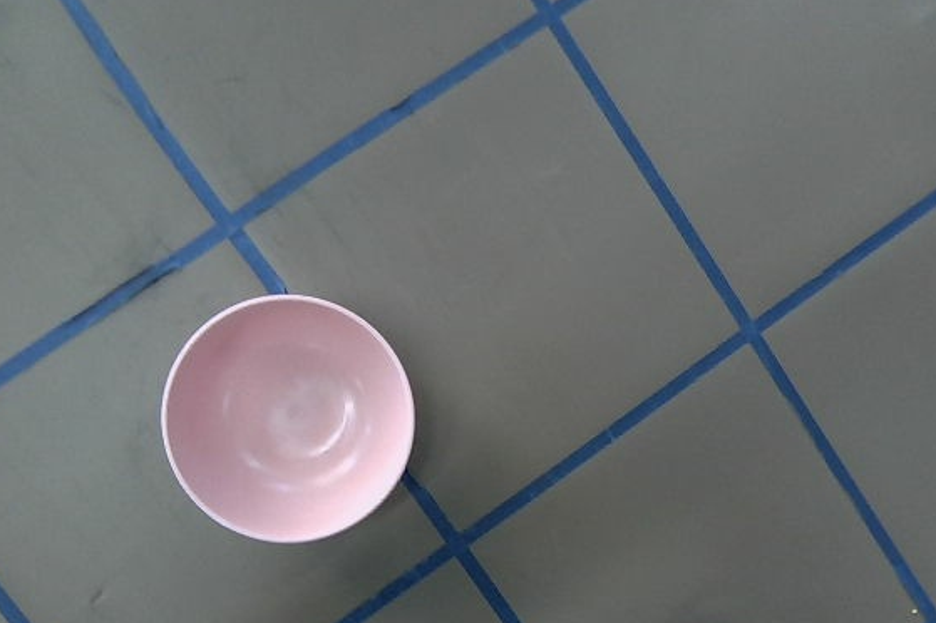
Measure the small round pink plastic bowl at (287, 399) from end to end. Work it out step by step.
Physical span: about 13.6 cm
Edges: (198, 330), (375, 506)
Apparent span = sqrt((375 - 198)^2 + (506 - 330)^2) = 250 px
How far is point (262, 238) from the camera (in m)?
0.471
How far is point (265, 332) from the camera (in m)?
0.446
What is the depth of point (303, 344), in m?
0.460
